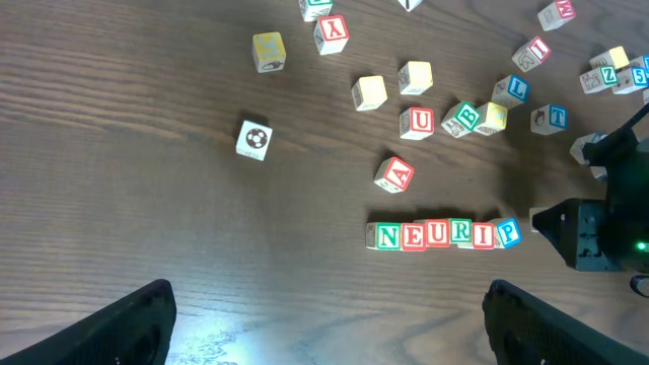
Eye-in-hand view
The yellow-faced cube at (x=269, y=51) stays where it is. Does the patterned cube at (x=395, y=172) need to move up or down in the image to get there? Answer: Up.
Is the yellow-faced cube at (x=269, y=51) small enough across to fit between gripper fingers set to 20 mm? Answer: Nope.
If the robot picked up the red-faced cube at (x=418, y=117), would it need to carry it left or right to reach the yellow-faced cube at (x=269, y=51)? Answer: Left.
